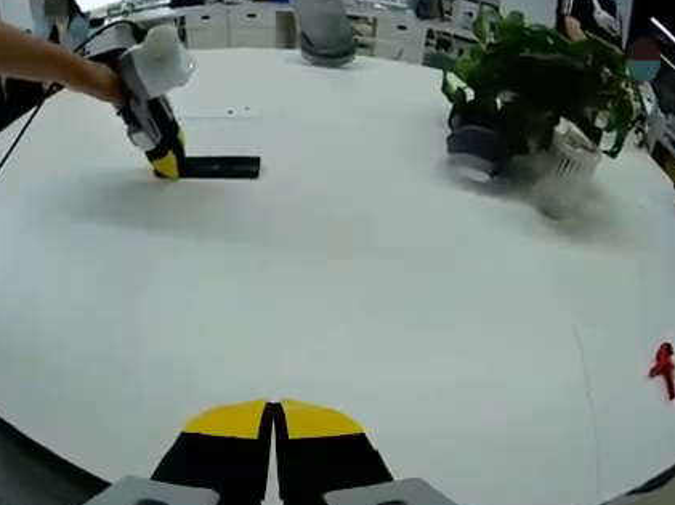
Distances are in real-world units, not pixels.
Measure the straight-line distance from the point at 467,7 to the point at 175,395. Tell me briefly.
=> Somewhere around 310.7 cm.
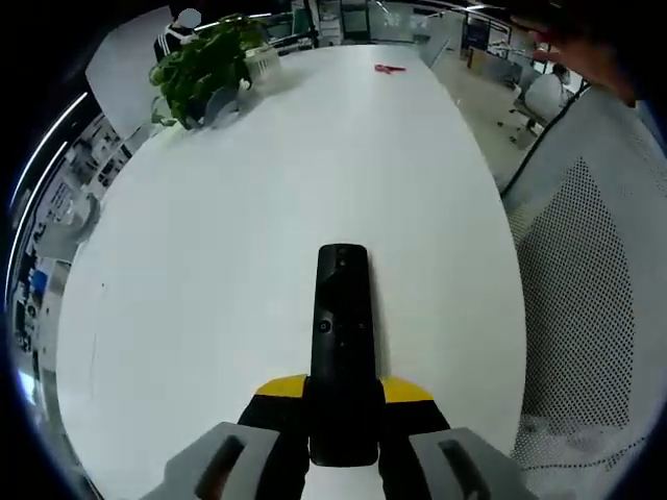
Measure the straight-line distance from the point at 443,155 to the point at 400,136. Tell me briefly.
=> Somewhere around 6.1 cm.
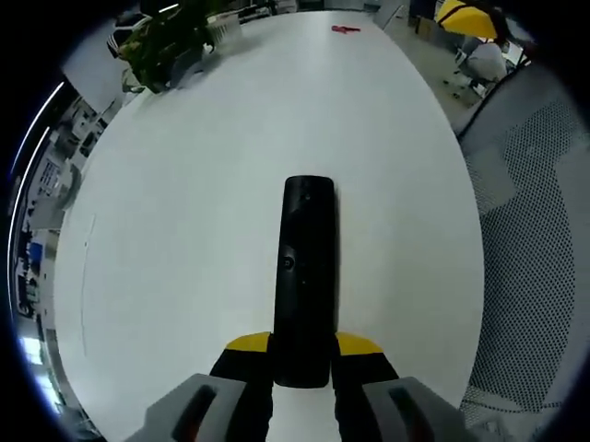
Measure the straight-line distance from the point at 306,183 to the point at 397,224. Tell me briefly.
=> Somewhere around 7.9 cm.
